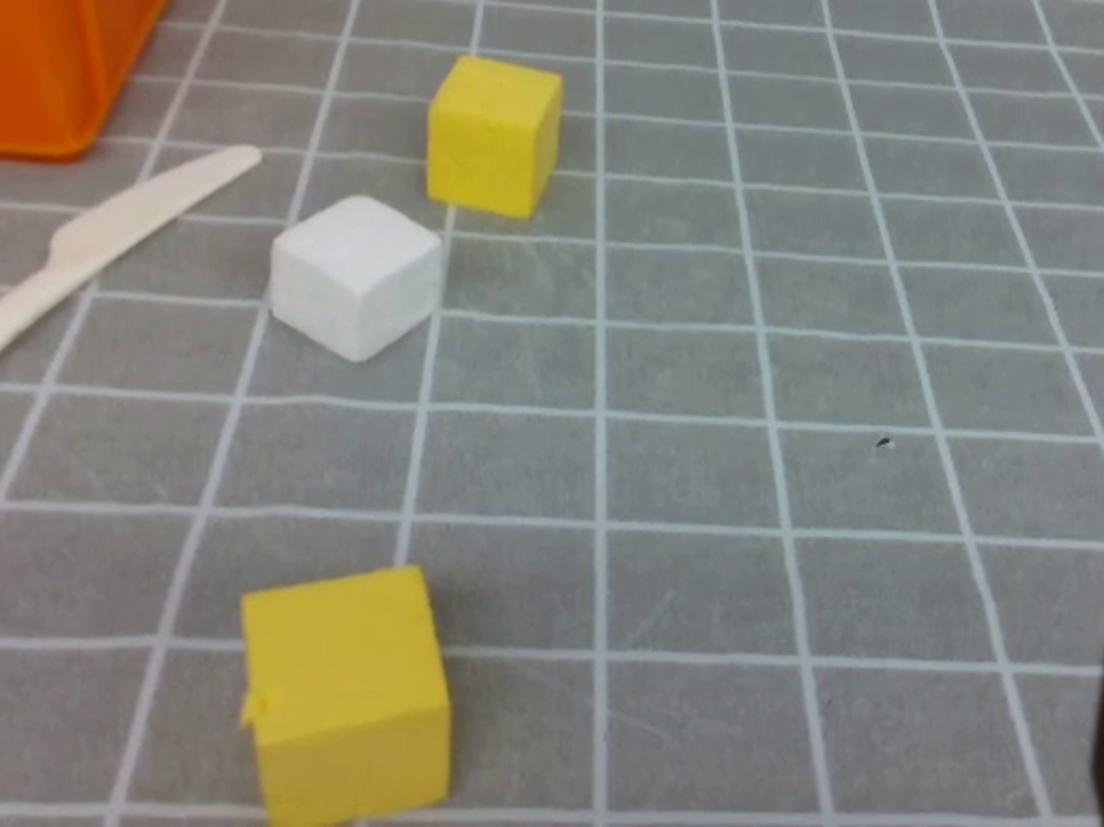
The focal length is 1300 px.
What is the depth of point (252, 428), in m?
0.345
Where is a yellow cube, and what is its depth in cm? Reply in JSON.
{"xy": [346, 707], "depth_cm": 24.8}
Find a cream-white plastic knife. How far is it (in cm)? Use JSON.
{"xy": [136, 213], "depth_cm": 40.6}
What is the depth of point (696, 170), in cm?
46.8
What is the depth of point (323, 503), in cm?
32.9
